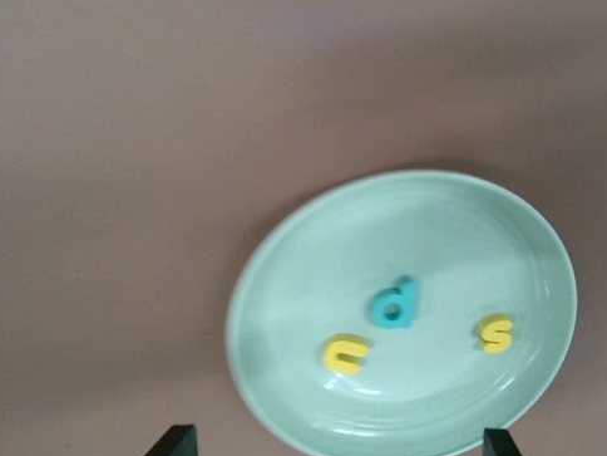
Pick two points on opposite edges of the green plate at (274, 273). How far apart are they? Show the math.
Actual size ~ 19.8 cm
Edge pixels: (228, 363), (574, 276)
Apparent size = sqrt((574 - 228)**2 + (363 - 276)**2) = 357 px
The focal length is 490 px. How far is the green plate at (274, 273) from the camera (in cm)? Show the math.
Depth = focal length * actual size / apparent size = 490 * 19.8 / 357 = 27.2 cm
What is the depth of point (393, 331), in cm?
29.8
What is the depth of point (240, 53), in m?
0.23
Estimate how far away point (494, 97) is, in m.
0.25
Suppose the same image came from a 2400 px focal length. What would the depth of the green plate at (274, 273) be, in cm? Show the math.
Depth = focal length * actual size / apparent size = 2400 * 19.8 / 357 = 133.1 cm
